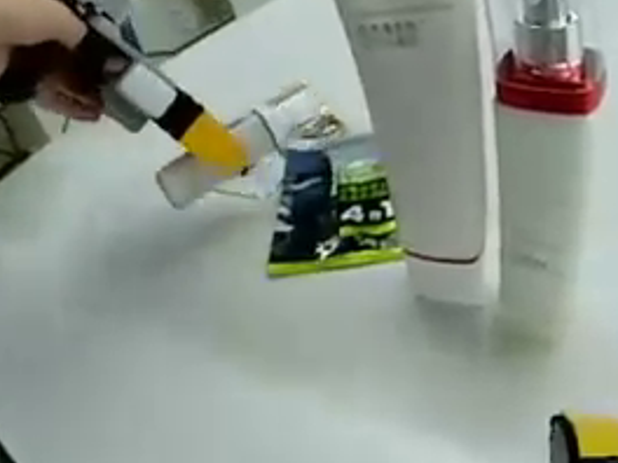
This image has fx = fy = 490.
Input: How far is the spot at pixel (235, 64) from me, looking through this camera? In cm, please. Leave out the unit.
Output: 65.3
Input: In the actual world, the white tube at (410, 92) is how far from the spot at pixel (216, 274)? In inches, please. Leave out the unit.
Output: 7.3
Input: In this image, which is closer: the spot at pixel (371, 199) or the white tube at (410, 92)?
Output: white tube at (410, 92)
